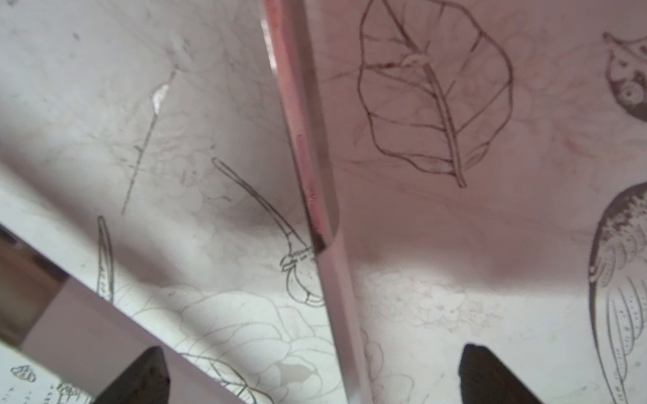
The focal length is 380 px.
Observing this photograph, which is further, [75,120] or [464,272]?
[464,272]

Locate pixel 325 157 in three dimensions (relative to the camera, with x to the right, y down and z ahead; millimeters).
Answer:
(0, -11, 92)

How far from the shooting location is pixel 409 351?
132 mm

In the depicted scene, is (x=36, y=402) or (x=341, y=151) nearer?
(x=341, y=151)

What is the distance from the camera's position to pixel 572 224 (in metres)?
0.104

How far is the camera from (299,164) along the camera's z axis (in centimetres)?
9.2

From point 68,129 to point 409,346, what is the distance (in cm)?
11.6

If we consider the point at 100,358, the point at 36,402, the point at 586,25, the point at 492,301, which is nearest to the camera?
the point at 586,25

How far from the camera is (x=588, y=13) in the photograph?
75mm

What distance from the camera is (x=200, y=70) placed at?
0.081 metres

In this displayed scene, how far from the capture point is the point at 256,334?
128 mm

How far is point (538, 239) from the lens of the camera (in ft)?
0.350

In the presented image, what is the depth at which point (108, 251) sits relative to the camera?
0.109 m

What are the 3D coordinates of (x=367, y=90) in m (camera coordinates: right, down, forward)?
(0.010, -0.024, 0.083)

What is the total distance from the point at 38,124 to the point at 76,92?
1.4 cm

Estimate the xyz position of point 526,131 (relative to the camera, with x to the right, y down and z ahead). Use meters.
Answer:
(0.048, -0.016, 0.089)

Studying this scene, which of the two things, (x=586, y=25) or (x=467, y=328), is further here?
(x=467, y=328)

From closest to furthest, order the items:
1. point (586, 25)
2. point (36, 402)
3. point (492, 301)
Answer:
point (586, 25), point (492, 301), point (36, 402)

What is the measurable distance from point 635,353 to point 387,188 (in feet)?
0.348

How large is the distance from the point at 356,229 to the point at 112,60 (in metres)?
0.070

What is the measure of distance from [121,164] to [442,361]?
116 millimetres

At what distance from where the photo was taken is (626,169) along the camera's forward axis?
95 mm
